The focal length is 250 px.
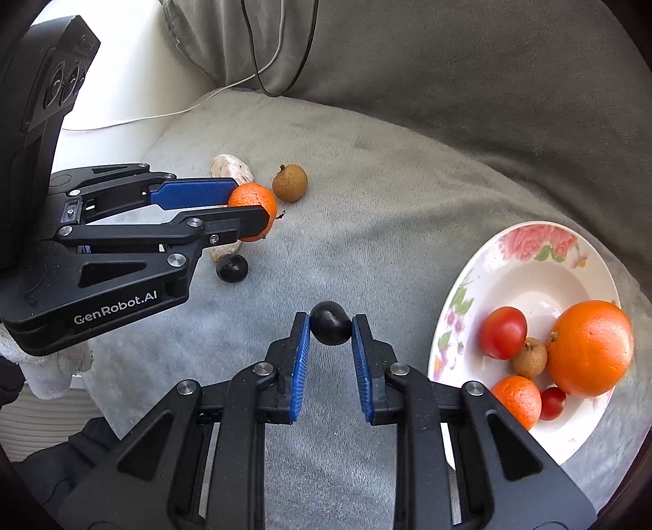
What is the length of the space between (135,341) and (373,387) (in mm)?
238

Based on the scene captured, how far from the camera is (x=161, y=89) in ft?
0.822

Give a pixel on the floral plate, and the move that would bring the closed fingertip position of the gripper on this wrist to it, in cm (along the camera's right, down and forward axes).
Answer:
(529, 253), offset (13.4, -3.9, -0.2)

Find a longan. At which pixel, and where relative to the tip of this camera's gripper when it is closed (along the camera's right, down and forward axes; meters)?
(529, 358), offset (0.120, 0.023, -0.025)

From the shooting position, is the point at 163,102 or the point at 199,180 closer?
the point at 199,180

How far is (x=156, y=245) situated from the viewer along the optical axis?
0.264ft

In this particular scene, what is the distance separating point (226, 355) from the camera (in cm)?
16.9

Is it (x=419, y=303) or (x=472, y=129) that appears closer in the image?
(x=419, y=303)

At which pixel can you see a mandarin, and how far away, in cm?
(518, 400), 9.0 cm

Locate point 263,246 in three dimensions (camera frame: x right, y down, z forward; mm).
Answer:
(-50, -8, 192)

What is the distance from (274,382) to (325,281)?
102 millimetres

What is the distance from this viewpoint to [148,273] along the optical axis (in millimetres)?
66

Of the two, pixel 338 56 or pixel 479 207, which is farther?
pixel 338 56

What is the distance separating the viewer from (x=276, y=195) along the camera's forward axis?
0.630 feet

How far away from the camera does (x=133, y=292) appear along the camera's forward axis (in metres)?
0.061

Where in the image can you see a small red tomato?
(551, 402)

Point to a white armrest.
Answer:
(122, 82)

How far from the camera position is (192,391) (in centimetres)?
6.3

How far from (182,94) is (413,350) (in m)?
0.443

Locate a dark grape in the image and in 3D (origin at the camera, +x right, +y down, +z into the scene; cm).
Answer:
[331,328], at (0.2, 3.3, 11.4)

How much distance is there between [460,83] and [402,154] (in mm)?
83

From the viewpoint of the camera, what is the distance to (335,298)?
167 mm

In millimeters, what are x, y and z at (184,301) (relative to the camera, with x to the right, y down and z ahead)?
(-52, 16, 81)
